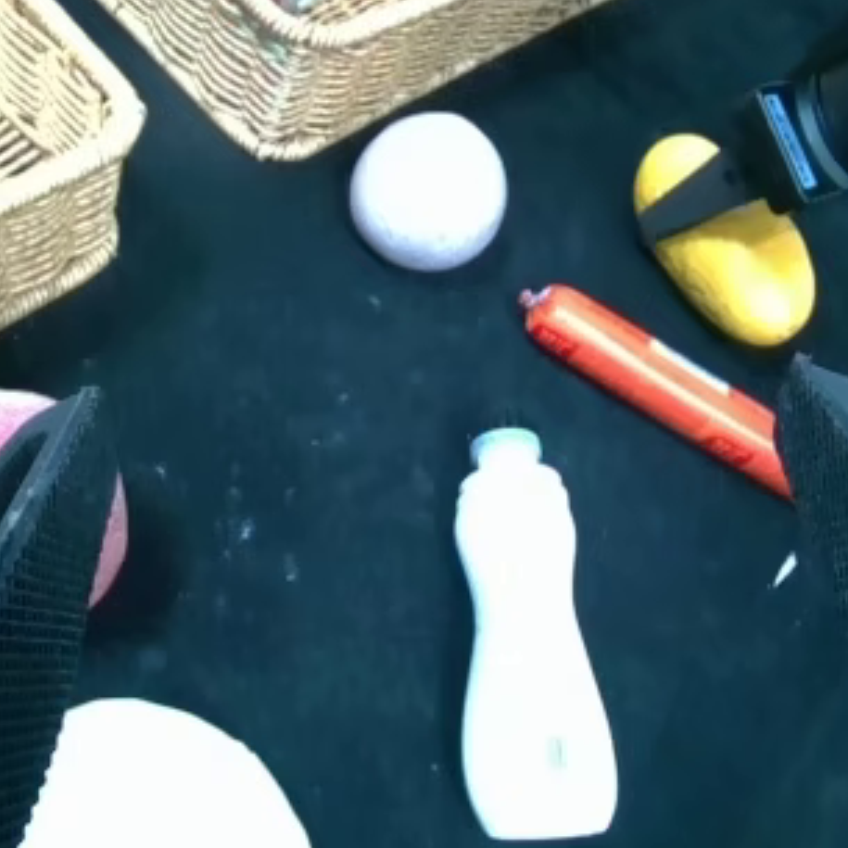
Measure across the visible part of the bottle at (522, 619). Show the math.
True size ≈ 13.8 cm
Endpoints: (501, 428), (547, 837)
Size in the image = √((547 - 501)² + (837 - 428)²) = 412 px
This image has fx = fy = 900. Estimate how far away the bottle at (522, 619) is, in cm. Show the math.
Distance = focal length × true size / size in the image = 900 × 13.8 / 412 = 30.1 cm
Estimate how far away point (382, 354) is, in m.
0.36
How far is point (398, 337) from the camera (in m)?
0.37
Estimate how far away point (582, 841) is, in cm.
29.3
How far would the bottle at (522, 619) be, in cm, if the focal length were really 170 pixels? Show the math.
Distance = focal length × true size / size in the image = 170 × 13.8 / 412 = 5.7 cm
